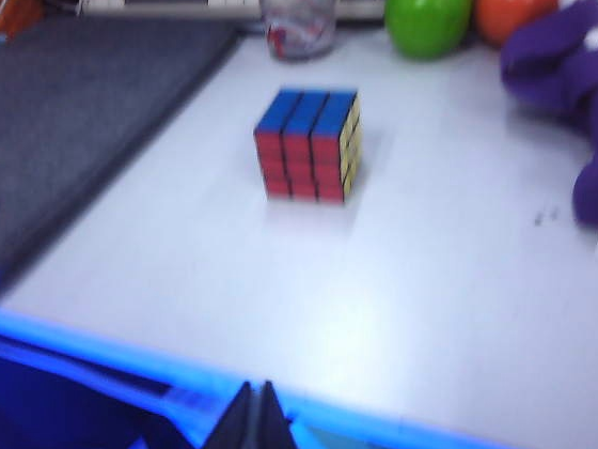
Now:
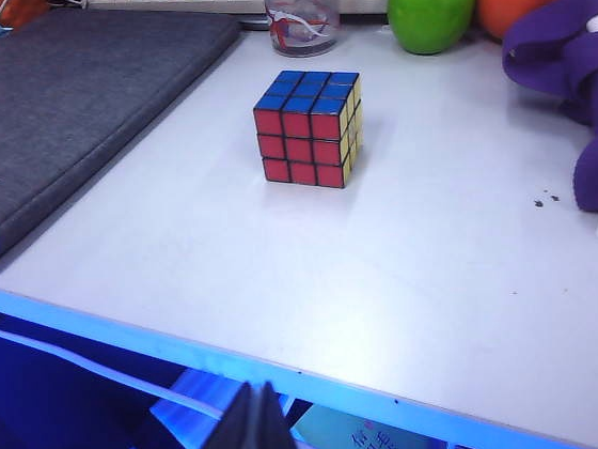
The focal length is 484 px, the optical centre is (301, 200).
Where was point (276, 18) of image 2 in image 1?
[272, 26]
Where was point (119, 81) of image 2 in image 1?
[117, 95]
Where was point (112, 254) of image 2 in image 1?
[117, 279]
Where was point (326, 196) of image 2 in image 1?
[327, 213]
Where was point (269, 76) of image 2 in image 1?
[268, 89]
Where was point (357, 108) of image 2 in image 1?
[356, 126]
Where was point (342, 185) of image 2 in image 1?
[342, 202]
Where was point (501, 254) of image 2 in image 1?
[501, 275]
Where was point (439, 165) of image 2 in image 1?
[439, 180]
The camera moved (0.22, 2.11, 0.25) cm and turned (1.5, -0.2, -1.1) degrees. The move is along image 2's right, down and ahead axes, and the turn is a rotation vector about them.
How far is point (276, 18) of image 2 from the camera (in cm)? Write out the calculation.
Same point in image 1: (272, 26)
Lens distortion: small
With the camera's turn undone = (272, 26) rotated by (-1.5, 0.2, 1.1) degrees = (277, 40)
Parallax in y = 40 - 18 = 22 px
Pixels from centre = 40 - 200 = -160 px
Depth = (focal length × move down - pixels from centre × move ahead) / parallax = (484 × 2.11 - (-160) × 0.25) / 22 = (1021.24 - (-40)) / 22 = 1061.24 / 22 = 48.2 cm
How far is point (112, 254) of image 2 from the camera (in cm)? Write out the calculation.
Same point in image 1: (117, 279)
Lens distortion: small
With the camera's turn undone = (117, 279) rotated by (-1.5, 0.2, 1.1) degrees = (116, 288)
Parallax in y = 288 - 254 = 34 px
Pixels from centre = 288 - 200 = 88 px
Depth = (focal length × move down - pixels from centre × move ahead) / parallax = (484 × 2.11 - 88 × 0.25) / 34 = (1021.24 - 22) / 34 = 999.24 / 34 = 29.4 cm
